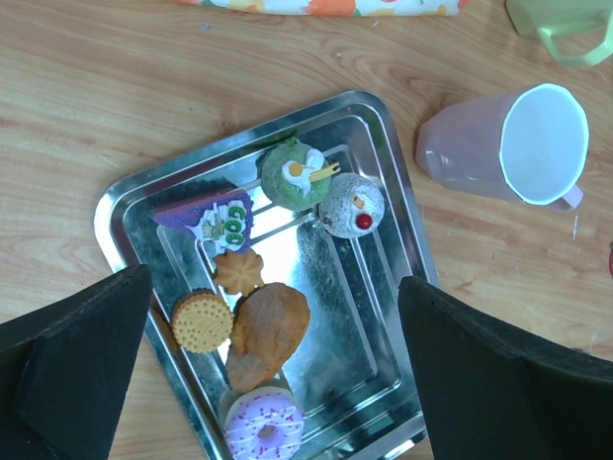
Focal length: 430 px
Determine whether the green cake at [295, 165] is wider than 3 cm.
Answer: yes
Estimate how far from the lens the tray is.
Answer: 40.4 cm
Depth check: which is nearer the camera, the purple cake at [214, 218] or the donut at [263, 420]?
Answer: the purple cake
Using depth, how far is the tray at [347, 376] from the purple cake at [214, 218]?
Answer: 21.0 cm
